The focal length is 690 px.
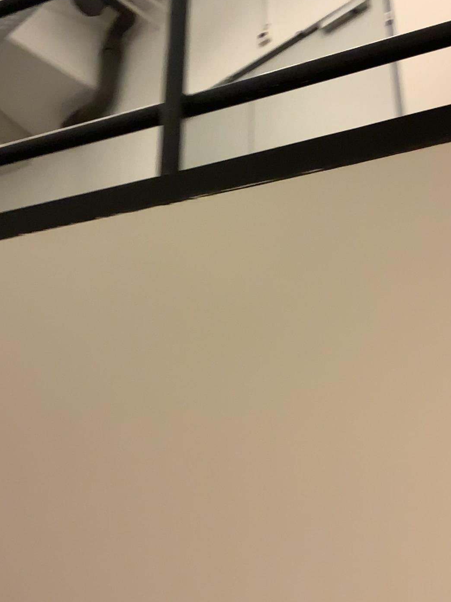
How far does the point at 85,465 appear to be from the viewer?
0.81 metres

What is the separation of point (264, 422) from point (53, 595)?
29 cm

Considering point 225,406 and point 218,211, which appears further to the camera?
point 218,211

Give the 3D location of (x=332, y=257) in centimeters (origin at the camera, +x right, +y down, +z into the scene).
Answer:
(12, -5, 78)

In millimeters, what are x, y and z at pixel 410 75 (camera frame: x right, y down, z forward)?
(888, -1079, 3252)

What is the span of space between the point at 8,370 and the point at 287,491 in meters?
0.41

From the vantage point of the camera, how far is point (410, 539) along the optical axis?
2.10 feet

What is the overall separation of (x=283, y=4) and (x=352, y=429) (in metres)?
3.95

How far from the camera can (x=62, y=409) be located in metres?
0.85

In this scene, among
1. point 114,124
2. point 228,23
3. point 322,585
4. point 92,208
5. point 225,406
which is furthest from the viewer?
point 228,23

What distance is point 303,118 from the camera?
3605mm

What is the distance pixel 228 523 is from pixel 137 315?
0.27 metres

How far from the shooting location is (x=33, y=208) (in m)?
1.05

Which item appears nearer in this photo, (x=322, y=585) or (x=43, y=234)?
(x=322, y=585)

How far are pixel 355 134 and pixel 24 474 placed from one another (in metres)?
0.56

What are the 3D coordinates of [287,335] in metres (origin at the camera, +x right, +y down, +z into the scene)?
(0.07, 0.04, 0.77)

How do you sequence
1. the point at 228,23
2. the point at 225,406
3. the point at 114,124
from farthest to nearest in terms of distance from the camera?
the point at 228,23, the point at 114,124, the point at 225,406

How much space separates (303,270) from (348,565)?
310mm

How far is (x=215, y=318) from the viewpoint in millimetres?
810

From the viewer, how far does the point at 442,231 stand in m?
0.74

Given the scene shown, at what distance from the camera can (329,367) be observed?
731 millimetres

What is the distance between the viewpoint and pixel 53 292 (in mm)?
931
